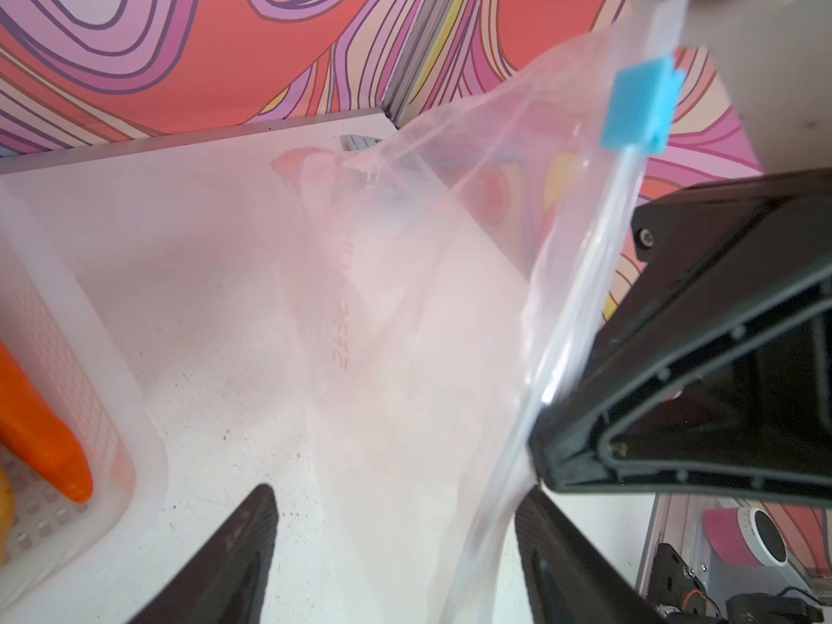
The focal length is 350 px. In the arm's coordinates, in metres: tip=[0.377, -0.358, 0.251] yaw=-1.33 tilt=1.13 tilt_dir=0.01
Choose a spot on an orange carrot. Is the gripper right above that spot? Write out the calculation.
Orange carrot: pixel (15, 417)
Where the gripper would land: (261, 549)
Offset right in the picture ≈ -0.166 m
Offset up in the picture ≈ 0.062 m
Picture right, in the arm's axes = (cos(yaw), sin(yaw)) = (cos(-1.33), sin(-1.33)) = (0.238, -0.971)
Picture up, in the arm's axes = (-sin(yaw), cos(yaw)) = (0.971, 0.238)
Move = offset right · picture right + offset up · picture up = -0.166 · (0.238, -0.971) + 0.062 · (0.971, 0.238) = (0.021, 0.176) m
New position = tip + move = (0.377, -0.358) + (0.021, 0.176) = (0.398, -0.182) m
Length of the move = √(0.021² + 0.176²) = 0.177 m
Lined up (within 0.02 m)? 0.177 ≥ 0.02, so no
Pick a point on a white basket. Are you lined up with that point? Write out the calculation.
White basket: pixel (71, 369)
Where the gripper would land: (261, 549)
Offset right in the picture ≈ -0.134 m
Offset up in the picture ≈ 0.078 m
Picture right, in the arm's axes = (cos(yaw), sin(yaw)) = (cos(-1.33), sin(-1.33)) = (0.238, -0.971)
Picture up, in the arm's axes = (-sin(yaw), cos(yaw)) = (0.971, 0.238)
Move = offset right · picture right + offset up · picture up = -0.134 · (0.238, -0.971) + 0.078 · (0.971, 0.238) = (0.044, 0.149) m
New position = tip + move = (0.377, -0.358) + (0.044, 0.149) = (0.421, -0.209) m
Length of the move = √(0.044² + 0.149²) = 0.155 m
Lined up (within 0.02 m)? 0.155 ≥ 0.02, so no
